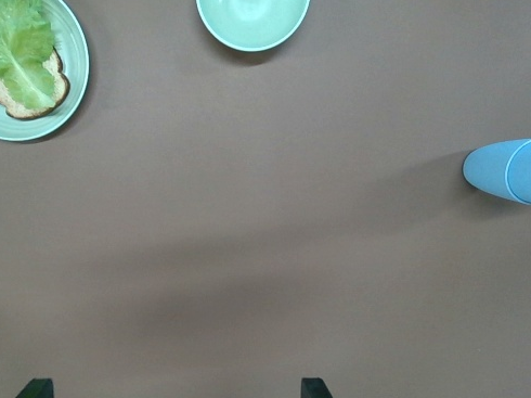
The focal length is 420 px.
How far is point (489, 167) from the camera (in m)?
0.525
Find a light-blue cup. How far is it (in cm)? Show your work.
Pixel: (528, 169)
Edges: (527, 142), (527, 202)
Size in the image = 202 - 142 = 60 px
Physical size ≈ 6.8 cm
Distance = focal length · physical size / size in the image = 420 · 6.8 / 60 = 47.6 cm
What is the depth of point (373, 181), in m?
0.587
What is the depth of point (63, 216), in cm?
59.1
